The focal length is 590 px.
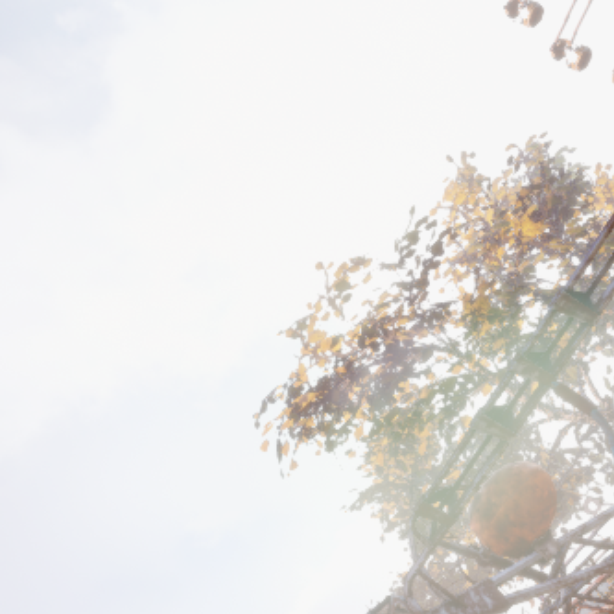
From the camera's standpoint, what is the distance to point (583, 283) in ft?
114

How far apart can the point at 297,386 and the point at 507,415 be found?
104 ft

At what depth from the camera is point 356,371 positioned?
33.9 m

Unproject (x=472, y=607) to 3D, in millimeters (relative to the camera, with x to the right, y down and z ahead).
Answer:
(815, 1463, 2717)

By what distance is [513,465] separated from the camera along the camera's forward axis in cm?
320

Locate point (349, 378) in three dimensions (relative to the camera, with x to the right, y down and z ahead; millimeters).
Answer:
(2715, 4354, 34594)

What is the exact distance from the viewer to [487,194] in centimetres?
5411

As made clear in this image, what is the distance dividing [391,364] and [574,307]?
1193 inches

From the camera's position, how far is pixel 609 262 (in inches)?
89.5

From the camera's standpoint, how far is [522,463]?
3.17 m

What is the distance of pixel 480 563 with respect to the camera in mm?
3480

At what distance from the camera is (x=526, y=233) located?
44000 mm

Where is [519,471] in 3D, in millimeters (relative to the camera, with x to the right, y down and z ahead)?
(1192, 920, 3124)

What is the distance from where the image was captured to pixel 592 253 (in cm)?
211

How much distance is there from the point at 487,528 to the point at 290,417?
3043cm
